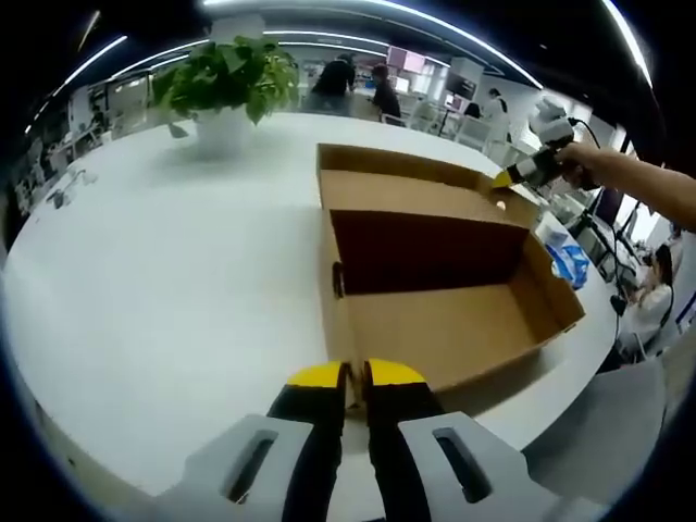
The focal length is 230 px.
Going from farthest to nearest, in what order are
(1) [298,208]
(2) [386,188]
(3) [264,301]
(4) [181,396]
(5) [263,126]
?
(5) [263,126] > (1) [298,208] > (2) [386,188] > (3) [264,301] > (4) [181,396]

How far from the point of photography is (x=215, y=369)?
0.513 feet

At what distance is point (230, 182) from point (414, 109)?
2.718 meters

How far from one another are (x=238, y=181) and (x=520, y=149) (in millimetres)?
5043

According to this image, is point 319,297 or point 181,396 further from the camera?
point 319,297

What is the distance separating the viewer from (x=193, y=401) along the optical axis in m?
0.128

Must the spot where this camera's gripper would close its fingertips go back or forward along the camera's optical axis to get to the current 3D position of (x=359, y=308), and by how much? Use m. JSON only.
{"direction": "forward", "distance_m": 0.097}

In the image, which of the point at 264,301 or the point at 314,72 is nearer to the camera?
the point at 264,301

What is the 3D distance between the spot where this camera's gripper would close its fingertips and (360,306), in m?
0.099

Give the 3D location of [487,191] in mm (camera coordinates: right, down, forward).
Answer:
(232, -118, 347)

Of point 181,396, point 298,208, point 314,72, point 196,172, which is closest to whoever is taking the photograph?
point 181,396

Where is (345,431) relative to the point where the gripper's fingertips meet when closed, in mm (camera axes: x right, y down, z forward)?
(-6, 88, 22)

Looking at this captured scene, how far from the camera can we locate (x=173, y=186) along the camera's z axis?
331 mm

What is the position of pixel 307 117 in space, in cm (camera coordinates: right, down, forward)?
(-20.1, -57.7, 80.2)

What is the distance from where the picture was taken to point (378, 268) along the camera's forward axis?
23.4 cm

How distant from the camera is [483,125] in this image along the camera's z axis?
2448mm

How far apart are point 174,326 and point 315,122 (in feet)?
2.774

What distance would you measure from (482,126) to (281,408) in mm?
3532

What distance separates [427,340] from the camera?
205 mm

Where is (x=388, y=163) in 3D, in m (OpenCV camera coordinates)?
(0.049, -0.144, 0.325)

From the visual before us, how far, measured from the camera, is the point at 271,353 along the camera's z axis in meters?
0.181

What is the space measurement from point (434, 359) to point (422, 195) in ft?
0.688

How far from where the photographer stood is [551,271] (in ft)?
0.730

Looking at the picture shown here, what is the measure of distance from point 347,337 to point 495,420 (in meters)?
0.199

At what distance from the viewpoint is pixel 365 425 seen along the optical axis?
151 mm

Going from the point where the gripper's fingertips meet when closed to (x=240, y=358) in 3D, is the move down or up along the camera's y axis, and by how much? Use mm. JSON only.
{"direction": "down", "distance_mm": 38}
